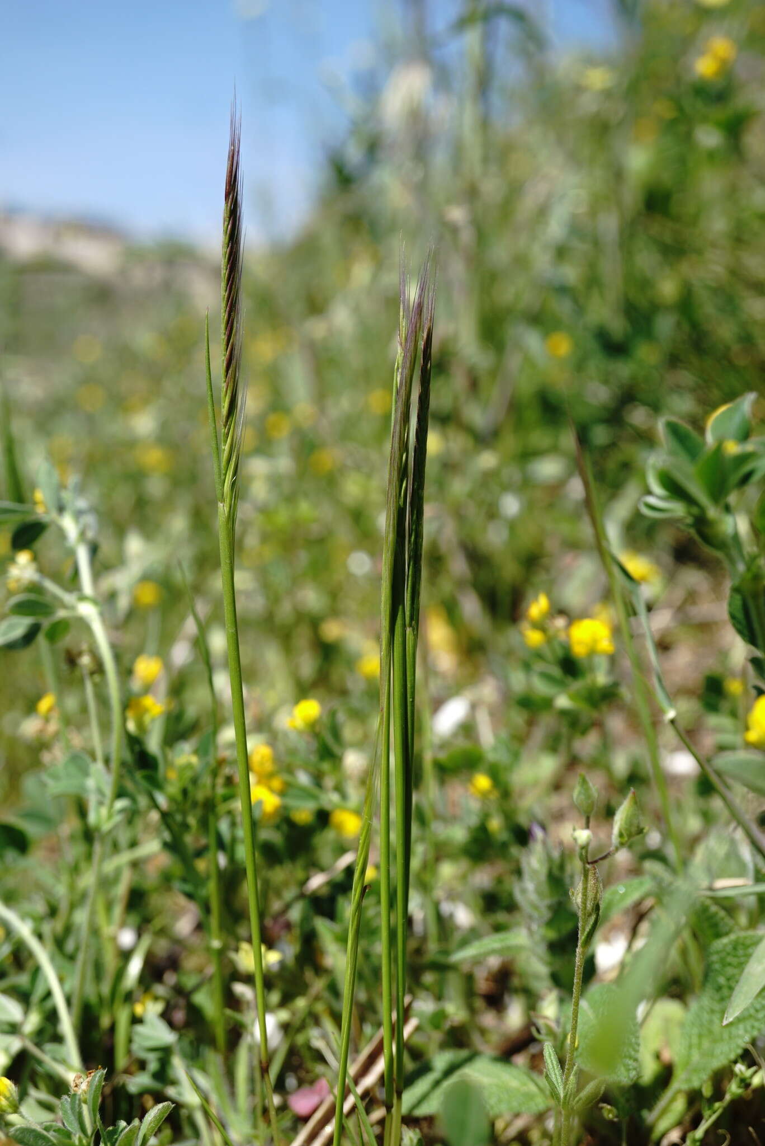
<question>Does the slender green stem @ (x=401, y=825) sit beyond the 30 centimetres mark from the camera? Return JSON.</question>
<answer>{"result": false}</answer>
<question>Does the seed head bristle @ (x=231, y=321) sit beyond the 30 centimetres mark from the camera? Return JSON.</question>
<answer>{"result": false}</answer>
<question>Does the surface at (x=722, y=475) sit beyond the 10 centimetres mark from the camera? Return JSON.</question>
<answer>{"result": true}</answer>
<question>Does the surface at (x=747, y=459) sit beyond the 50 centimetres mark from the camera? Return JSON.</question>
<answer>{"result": false}</answer>
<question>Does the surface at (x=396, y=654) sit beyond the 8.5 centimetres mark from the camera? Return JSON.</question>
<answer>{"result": true}</answer>
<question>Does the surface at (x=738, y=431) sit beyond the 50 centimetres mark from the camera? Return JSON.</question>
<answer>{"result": false}</answer>
